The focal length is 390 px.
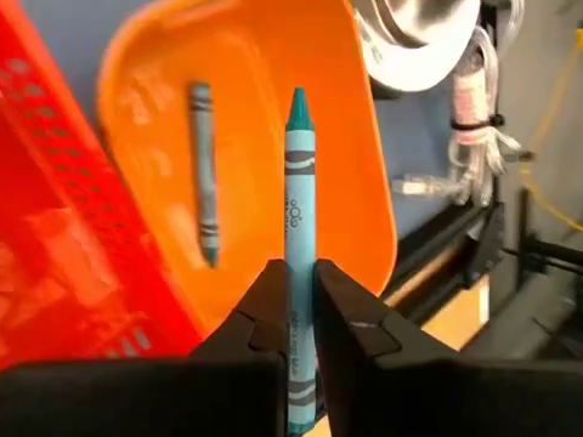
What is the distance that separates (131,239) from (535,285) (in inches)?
124.72

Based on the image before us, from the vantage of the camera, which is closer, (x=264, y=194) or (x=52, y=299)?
(x=52, y=299)

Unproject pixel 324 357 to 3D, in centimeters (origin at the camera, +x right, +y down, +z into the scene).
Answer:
(0.7, 3.1, 8.9)

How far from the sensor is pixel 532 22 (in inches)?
80.63

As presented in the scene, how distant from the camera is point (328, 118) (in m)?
0.191

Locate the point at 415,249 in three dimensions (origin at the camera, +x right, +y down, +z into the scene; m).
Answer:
(0.093, 0.023, 0.307)

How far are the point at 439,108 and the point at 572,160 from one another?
3006 millimetres

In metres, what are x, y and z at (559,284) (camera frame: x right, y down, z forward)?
(1.698, 0.421, 2.630)

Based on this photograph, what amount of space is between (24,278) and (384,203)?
16.2 centimetres

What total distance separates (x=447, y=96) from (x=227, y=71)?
7.46 inches

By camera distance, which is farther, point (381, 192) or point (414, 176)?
point (414, 176)

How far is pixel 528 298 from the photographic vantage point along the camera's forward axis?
279.5 centimetres

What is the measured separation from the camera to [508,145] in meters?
0.306

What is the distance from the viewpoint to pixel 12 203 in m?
0.145

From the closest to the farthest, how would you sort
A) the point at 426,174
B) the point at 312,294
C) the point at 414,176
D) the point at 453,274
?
1. the point at 312,294
2. the point at 414,176
3. the point at 426,174
4. the point at 453,274

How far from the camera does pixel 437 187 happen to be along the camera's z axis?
0.951 feet

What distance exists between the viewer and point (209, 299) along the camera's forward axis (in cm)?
20.9

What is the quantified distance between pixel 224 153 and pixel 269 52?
5.3 centimetres

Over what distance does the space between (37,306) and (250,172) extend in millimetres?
116

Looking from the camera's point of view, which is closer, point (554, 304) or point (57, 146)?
point (57, 146)

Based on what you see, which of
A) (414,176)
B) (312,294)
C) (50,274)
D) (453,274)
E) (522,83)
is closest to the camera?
(312,294)

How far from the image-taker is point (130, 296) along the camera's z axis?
18.0cm

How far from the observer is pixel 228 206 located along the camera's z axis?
0.674 ft
